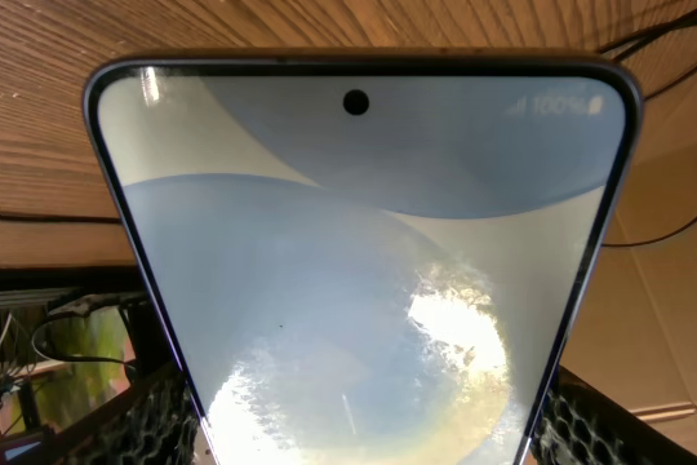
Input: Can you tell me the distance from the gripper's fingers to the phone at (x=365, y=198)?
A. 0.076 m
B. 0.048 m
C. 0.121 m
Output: B.
